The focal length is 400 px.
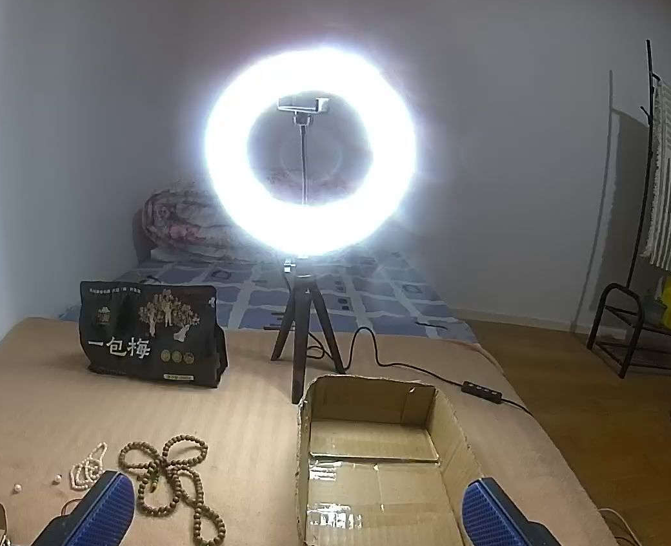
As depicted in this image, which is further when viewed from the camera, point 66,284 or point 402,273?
point 402,273

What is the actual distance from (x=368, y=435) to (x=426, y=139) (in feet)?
5.185

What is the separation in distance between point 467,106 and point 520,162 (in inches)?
14.74

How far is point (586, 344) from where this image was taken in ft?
5.993

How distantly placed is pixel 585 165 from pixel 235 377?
208.7cm

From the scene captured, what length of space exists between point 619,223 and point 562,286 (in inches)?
21.67

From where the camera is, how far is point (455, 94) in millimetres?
1694

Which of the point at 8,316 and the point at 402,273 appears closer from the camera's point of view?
the point at 8,316

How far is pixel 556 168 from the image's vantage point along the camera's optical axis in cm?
179.4

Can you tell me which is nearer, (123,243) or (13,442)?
(13,442)

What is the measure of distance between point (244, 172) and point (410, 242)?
4.649 feet

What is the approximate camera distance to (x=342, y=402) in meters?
0.480

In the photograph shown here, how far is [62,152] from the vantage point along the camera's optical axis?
783 mm

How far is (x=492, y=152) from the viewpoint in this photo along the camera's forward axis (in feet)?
5.801

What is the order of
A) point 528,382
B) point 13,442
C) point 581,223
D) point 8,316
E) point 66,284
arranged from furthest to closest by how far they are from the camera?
point 581,223 > point 528,382 > point 66,284 > point 8,316 > point 13,442

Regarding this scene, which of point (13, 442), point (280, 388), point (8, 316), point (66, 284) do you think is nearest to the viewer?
point (13, 442)

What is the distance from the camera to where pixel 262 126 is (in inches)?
20.34

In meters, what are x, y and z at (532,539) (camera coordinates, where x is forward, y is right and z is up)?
(0.067, 0.047, -0.056)

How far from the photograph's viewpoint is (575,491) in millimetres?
382

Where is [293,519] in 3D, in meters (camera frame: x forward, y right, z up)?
(0.322, -0.036, -0.231)

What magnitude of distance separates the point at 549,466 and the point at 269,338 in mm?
529

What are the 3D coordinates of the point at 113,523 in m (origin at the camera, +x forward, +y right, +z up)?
(0.075, -0.057, -0.062)

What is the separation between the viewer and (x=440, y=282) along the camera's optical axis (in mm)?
1922
